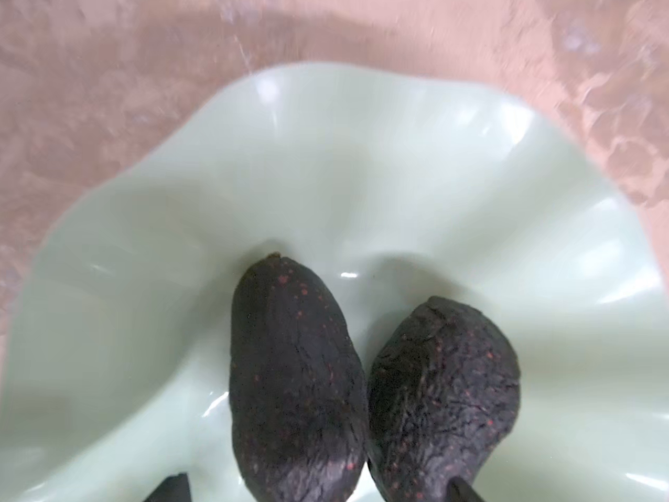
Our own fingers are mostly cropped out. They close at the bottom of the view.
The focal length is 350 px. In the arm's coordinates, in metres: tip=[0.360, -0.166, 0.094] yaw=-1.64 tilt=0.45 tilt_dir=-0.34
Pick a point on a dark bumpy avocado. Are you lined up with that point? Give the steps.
Dark bumpy avocado: at (443, 381)
Where the gripper would land: (302, 457)
Offset right in the image ≈ 0.053 m
Offset up in the image ≈ 0.021 m
Image right, in the arm's axes = (cos(yaw), sin(yaw)) = (cos(-1.64), sin(-1.64)) = (-0.069, -0.998)
Image up, in the arm's axes = (-sin(yaw), cos(yaw)) = (0.998, -0.069)
Move = offset right * image right + offset up * image up = 0.053 * (-0.069, -0.998) + 0.021 * (0.998, -0.069) = (0.017, -0.054) m
Target = tip + move = (0.360, -0.166) + (0.017, -0.054) = (0.377, -0.220) m
Length of the move = sqrt(0.017^2 + (-0.054)^2) = 0.057 m
Lined up (within 0.02 m)? 0.057 >= 0.02, so no
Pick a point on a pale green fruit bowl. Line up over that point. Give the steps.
Pale green fruit bowl: at (412, 184)
Where the gripper would land: (302, 457)
Offset right in the image ≈ 0.042 m
Offset up in the image ≈ 0.089 m
Image right, in the arm's axes = (cos(yaw), sin(yaw)) = (cos(-1.64), sin(-1.64)) = (-0.069, -0.998)
Image up, in the arm's axes = (-sin(yaw), cos(yaw)) = (0.998, -0.069)
Move = offset right * image right + offset up * image up = 0.042 * (-0.069, -0.998) + 0.089 * (0.998, -0.069) = (0.086, -0.048) m
Target = tip + move = (0.360, -0.166) + (0.086, -0.048) = (0.446, -0.214) m
Length of the move = sqrt(0.086^2 + (-0.048)^2) = 0.098 m
Lined up before the move (within 0.02 m)? 0.098 >= 0.02, so no
